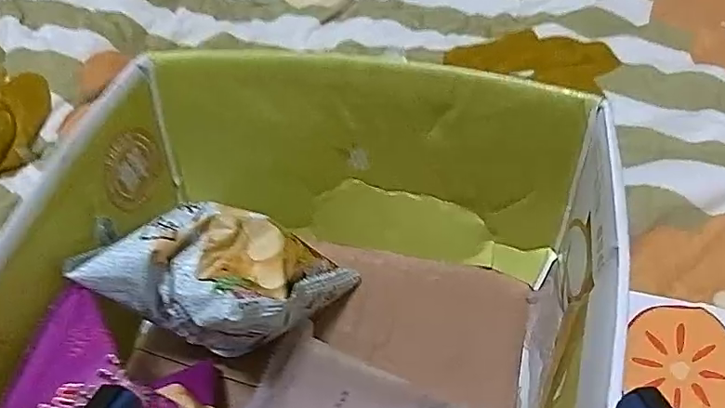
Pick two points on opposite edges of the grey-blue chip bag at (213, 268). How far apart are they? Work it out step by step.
True size ~ 7.0 cm
Opposite edges: (179, 336), (244, 210)
Size in pixels = sqrt((244 - 179)**2 + (336 - 210)**2) = 142 px
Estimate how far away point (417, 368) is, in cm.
29.8
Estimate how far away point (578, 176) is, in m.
0.262
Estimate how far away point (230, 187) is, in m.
0.336
